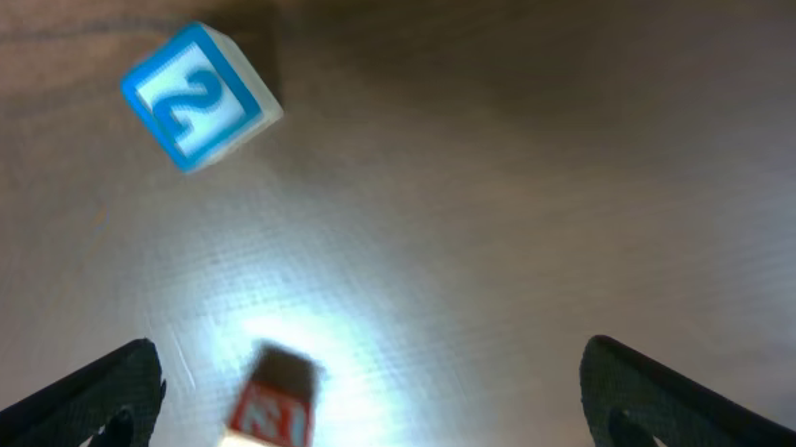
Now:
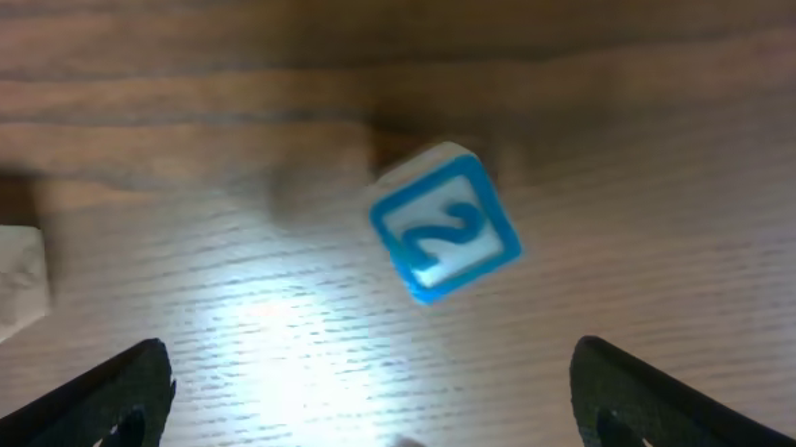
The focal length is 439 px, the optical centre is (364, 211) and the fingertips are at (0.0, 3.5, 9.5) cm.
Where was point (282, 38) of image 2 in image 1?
out of view
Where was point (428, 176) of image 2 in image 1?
[165, 47]
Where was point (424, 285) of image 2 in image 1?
[184, 156]
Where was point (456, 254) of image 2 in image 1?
[206, 121]
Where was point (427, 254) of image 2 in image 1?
[181, 123]
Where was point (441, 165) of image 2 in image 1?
[174, 35]
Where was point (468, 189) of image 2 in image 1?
[202, 56]
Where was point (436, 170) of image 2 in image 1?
[170, 41]
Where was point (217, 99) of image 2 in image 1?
[19, 18]
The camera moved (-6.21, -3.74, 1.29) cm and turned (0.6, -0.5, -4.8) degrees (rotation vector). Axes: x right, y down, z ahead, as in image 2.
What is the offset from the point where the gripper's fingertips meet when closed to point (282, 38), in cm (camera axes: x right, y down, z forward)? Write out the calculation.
In image 1: out of view, so can't triangulate
Depth ≈ 12.7 cm
Right of the camera = (x - centre x) × depth / focal length = (282 - 364) × 12.7 / 439 = -2.4 cm
Down from the camera = (y - centre y) × depth / focal length = (38 - 211) × 12.7 / 439 = -5.0 cm
From the fingertips = (right, down, depth) - fingertips = (-2.4, -5.0, 12.7) - (0.0, 3.5, 9.5) = (-2.4, -8.5, 3.2) cm
Between the fingers? no
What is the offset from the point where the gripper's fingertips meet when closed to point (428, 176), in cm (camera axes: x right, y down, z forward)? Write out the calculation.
In image 1: (165, 47)
Lens distortion: small
With the camera's turn undone = (165, 47) rotated by (-0.6, 0.5, 4.8) degrees = (184, 37)
Shift in x = 184 - 428 = -244 px
Pixels from centre = 184 - 364 = -180 px
Depth = (focal length × move right - pixels from centre × move ahead) / shift = (439 × (-6.21) - (-180) × 1.29) / (-244) = (-2726.19 - (-232.2)) / (-244) = -2493.99 / (-244) = 10.2 cm
Right of the camera = (x - centre x) × depth / focal length = (428 - 364) × 10.2 / 439 = 1.5 cm
Down from the camera = (y - centre y) × depth / focal length = (176 - 211) × 10.2 / 439 = -0.8 cm
From the fingertips = (right, down, depth) - fingertips = (1.5, -0.8, 10.2) - (0.0, 3.5, 9.5) = (1.5, -4.3, 0.7) cm
Between the fingers? no
